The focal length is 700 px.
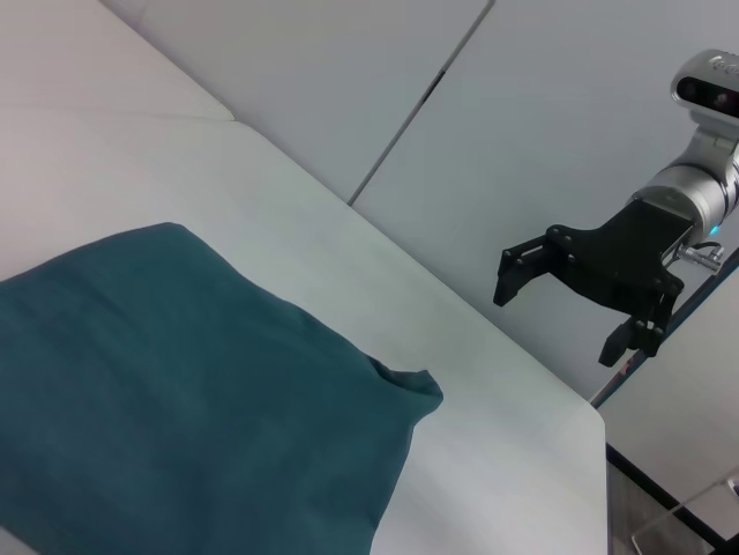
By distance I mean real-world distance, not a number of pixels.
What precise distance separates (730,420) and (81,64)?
2089 mm

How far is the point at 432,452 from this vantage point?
1.663 feet

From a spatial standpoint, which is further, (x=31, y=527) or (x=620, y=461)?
(x=620, y=461)

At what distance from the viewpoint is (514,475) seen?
557 mm

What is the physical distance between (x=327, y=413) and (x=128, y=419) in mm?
143

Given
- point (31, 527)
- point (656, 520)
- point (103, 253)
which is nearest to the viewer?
point (31, 527)

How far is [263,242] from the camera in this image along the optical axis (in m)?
0.63

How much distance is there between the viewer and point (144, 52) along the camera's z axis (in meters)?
0.89

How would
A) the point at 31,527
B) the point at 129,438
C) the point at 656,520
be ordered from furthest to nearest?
the point at 656,520, the point at 129,438, the point at 31,527

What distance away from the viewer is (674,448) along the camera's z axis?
2.22m

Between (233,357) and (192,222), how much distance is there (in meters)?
0.17

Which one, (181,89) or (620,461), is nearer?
(181,89)

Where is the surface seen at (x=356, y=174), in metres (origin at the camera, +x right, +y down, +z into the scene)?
(-0.007, -0.134, 0.878)

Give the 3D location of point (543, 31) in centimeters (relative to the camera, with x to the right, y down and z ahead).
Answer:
(19.6, -26.9, 76.6)

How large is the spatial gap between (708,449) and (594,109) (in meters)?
1.78

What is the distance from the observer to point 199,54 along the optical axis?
925mm

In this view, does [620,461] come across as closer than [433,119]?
No

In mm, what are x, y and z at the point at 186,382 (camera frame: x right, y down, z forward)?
(-99, 57, 400)

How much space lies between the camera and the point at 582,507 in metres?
0.59

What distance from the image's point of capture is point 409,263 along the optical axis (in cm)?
84.0

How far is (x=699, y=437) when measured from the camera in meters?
2.19

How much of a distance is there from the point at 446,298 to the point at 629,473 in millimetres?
1775

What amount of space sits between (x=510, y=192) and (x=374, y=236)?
0.17 m
